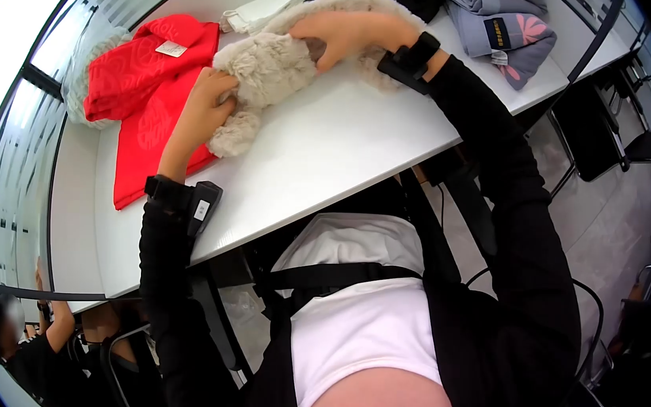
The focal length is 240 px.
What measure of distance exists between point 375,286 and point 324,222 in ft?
0.410

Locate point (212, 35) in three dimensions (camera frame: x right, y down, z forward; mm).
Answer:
(-201, -302, 328)

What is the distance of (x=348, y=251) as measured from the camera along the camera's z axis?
328 millimetres

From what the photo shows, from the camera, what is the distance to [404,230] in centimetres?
38.8

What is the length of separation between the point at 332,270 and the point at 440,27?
429 millimetres

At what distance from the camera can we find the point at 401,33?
0.189 m

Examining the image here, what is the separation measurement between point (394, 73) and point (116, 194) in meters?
0.495

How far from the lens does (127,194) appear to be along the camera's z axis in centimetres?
32.4

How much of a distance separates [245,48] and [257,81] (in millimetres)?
47

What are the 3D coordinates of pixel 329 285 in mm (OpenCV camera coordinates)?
(6, 108, 312)

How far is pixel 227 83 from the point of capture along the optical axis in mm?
246

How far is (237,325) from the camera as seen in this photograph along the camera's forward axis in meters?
0.932

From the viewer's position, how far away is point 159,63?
0.307 metres

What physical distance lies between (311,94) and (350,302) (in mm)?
266

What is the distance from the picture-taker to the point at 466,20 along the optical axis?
24.2cm

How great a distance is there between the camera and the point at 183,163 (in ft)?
0.809

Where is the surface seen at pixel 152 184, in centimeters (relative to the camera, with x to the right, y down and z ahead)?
(-19.9, -2.0, 22.8)
